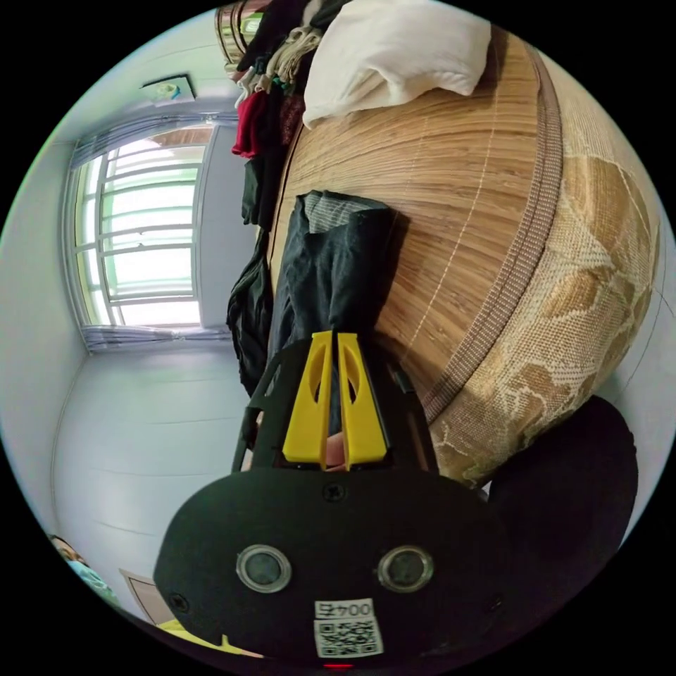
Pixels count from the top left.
**So how far away from us is the surface at (378, 167) in this picture? Use centimetres.**
16.7 cm

**The surface at (191, 395) is less than 300 cm from camera, true? Write 1 for yes and 0 for no.**
1

**I'm checking: the surface at (218, 301) further than 100 cm from the camera? Write 1 for yes and 0 for no.**
1

